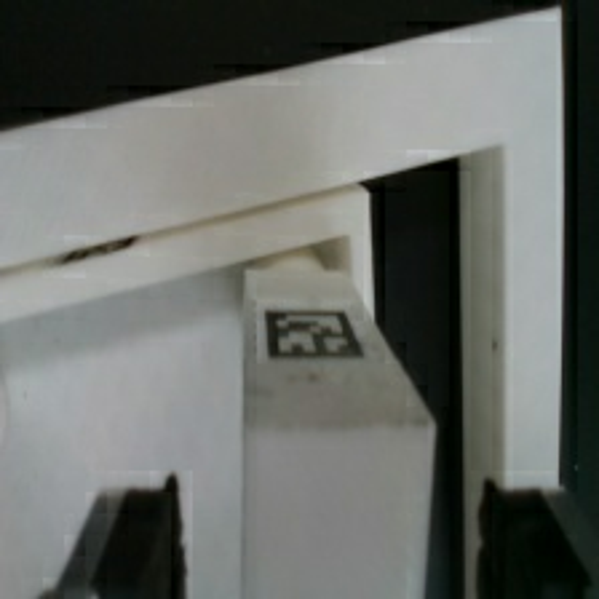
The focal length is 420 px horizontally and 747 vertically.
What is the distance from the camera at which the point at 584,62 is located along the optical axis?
15.6 cm

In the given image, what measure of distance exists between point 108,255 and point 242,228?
3.7 centimetres

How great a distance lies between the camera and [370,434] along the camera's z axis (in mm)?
64

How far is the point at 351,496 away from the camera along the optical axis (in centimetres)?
6.5

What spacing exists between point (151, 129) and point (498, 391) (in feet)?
0.388

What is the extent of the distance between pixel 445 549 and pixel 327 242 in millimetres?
99

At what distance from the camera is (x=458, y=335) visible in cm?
16.5

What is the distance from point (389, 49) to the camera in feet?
0.386

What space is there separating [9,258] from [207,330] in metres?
0.059

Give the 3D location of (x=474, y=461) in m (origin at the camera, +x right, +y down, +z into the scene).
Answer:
(0.066, 0.036, 0.163)

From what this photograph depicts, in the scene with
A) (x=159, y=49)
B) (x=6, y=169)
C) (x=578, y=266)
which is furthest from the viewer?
(x=578, y=266)

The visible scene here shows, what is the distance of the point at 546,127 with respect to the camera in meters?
0.126

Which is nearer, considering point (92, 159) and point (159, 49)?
point (92, 159)

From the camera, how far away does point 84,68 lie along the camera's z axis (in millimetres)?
135

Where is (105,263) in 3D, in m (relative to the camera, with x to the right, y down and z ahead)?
(-0.056, -0.005, 0.119)

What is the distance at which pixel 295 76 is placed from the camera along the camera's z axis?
0.378 feet

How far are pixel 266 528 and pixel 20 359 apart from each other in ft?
0.396

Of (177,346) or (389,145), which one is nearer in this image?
(389,145)

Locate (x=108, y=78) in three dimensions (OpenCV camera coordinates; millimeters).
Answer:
(-63, -39, 136)

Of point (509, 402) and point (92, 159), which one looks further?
point (509, 402)

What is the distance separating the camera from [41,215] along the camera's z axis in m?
0.112

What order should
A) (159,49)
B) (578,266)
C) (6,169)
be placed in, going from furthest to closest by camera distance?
(578,266) → (159,49) → (6,169)

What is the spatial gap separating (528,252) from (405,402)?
0.082 m
